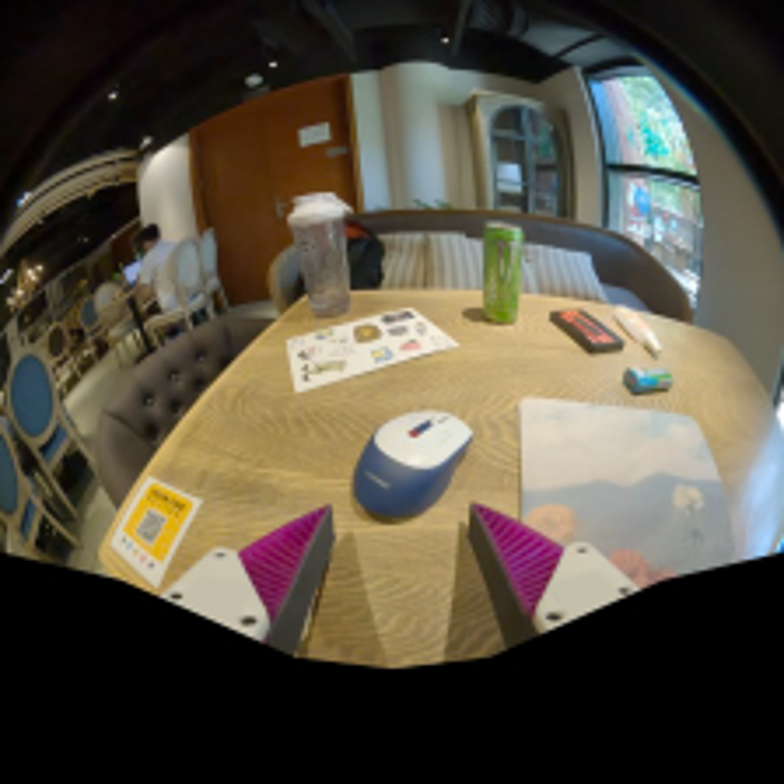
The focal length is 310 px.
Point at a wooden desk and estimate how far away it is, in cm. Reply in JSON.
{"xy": [299, 439], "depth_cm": 28.3}
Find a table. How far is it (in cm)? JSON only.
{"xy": [264, 439], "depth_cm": 28.7}
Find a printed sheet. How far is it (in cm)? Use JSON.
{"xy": [369, 344], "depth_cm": 41.9}
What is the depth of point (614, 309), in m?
0.48
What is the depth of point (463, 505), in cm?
21.1
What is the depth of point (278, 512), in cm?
21.7
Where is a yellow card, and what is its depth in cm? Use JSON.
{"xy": [155, 526], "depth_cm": 19.7}
